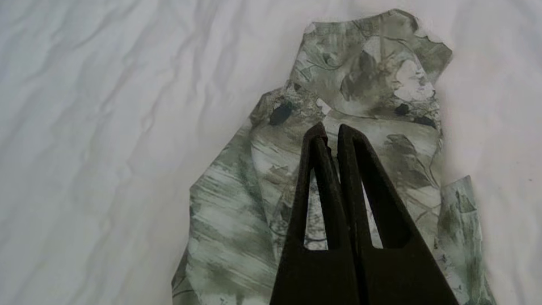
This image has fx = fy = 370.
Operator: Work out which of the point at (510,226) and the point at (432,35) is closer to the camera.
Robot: The point at (510,226).
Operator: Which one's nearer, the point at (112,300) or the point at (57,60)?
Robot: The point at (112,300).
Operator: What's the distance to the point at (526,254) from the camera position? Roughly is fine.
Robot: 0.30 metres.
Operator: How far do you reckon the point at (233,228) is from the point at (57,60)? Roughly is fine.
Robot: 0.37 metres.
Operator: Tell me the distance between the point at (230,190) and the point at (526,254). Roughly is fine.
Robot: 0.27 metres.
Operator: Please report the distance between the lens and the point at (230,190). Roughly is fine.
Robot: 0.36 metres.
